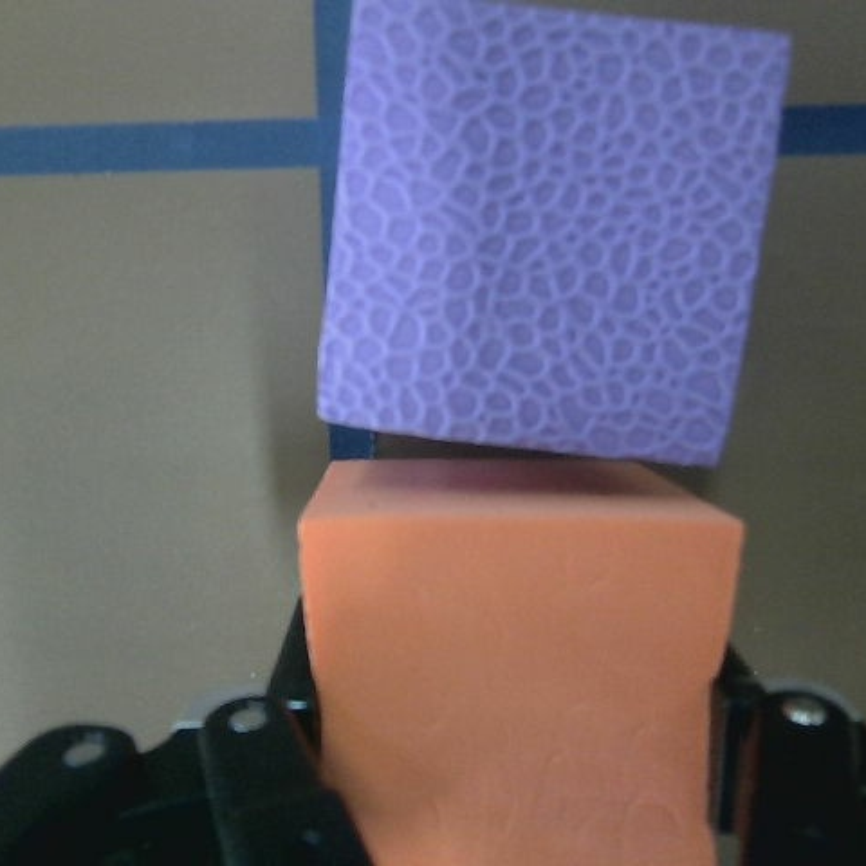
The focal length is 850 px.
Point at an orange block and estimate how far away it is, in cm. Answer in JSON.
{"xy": [520, 617], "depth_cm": 11.8}
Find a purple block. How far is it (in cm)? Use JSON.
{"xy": [556, 172], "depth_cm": 11.1}
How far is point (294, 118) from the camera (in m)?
0.175
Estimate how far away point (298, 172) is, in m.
0.177
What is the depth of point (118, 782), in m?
0.102
